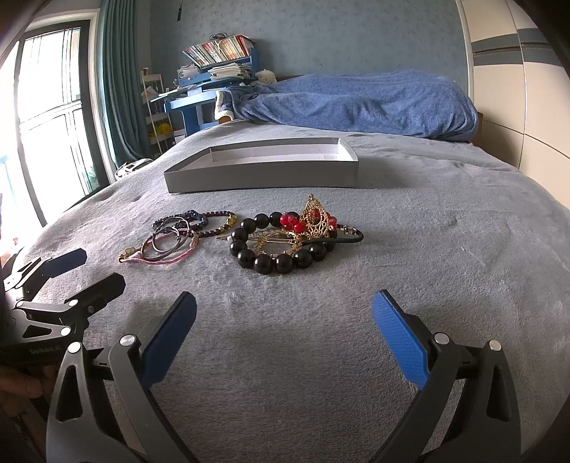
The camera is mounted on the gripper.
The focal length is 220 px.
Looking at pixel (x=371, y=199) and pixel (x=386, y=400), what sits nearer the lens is pixel (x=386, y=400).
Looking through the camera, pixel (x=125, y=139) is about 147cm away.
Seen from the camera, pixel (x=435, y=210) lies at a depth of 22cm.
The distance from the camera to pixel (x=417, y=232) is 18cm.
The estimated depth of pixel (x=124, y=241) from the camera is 21cm.
